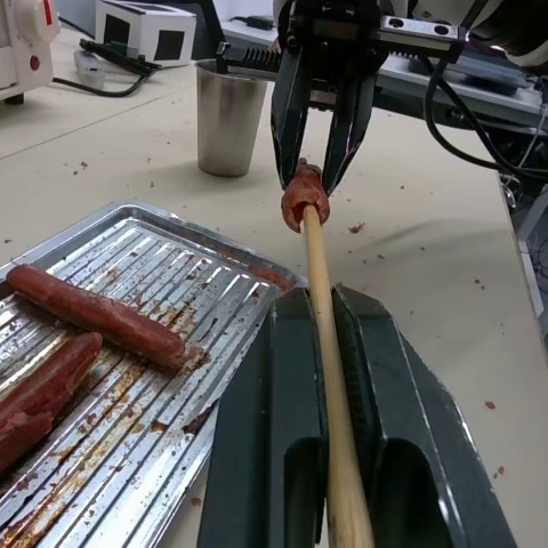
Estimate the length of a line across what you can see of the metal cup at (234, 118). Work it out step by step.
Actual size ≈ 5.2 cm
Edge pixels: (196, 118), (259, 118)
Size in pixels = 259 - 196 = 63 px
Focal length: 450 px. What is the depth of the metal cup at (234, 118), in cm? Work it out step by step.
Depth = focal length * actual size / size in pixels = 450 * 5.2 / 63 = 37.1 cm
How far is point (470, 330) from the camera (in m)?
0.273
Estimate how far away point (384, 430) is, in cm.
6.0
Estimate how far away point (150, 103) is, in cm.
51.8
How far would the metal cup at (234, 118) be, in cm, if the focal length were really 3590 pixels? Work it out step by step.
Depth = focal length * actual size / size in pixels = 3590 * 5.2 / 63 = 296.3 cm
